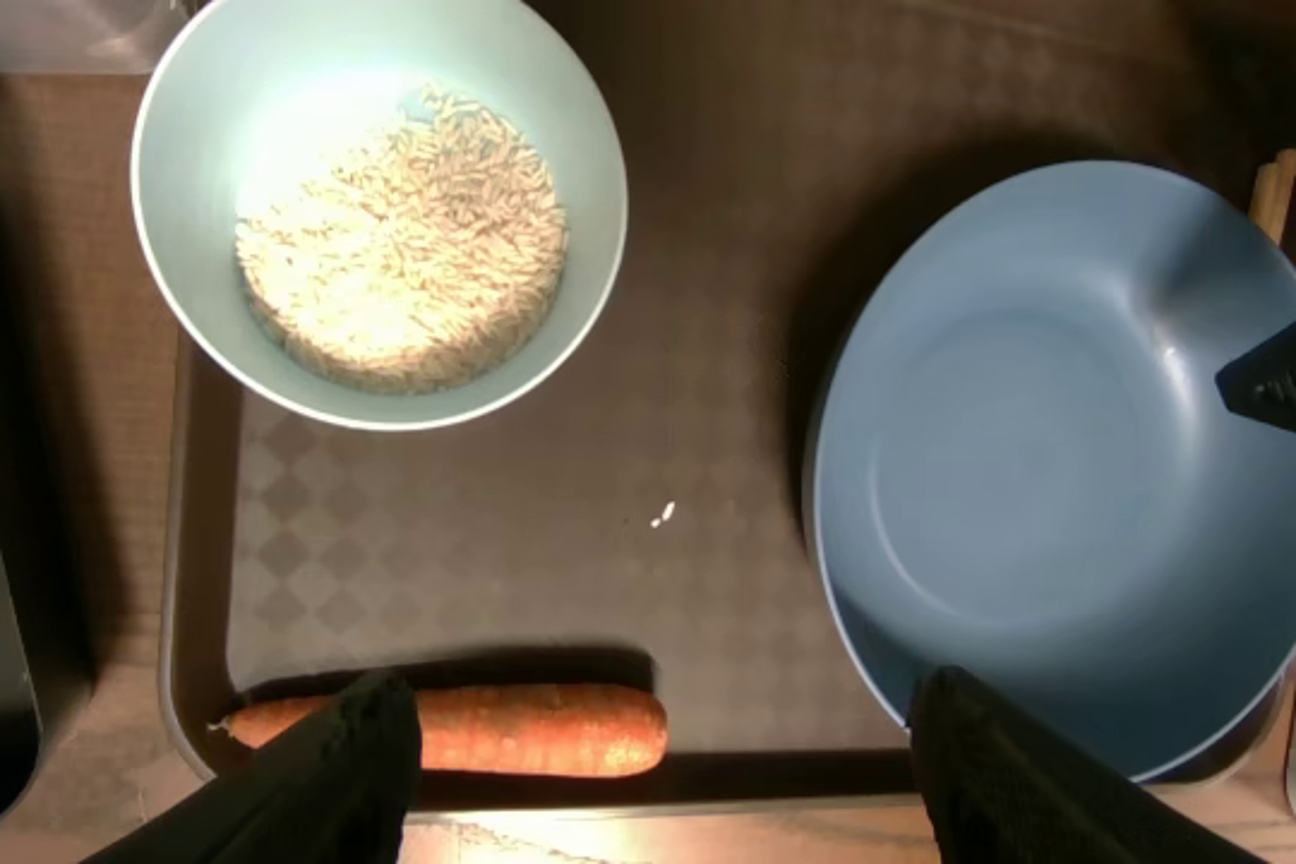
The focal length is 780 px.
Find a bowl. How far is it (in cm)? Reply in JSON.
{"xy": [286, 73], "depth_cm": 21.2}
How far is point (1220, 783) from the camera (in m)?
0.328
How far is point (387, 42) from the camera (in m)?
0.216
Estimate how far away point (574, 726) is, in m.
0.237
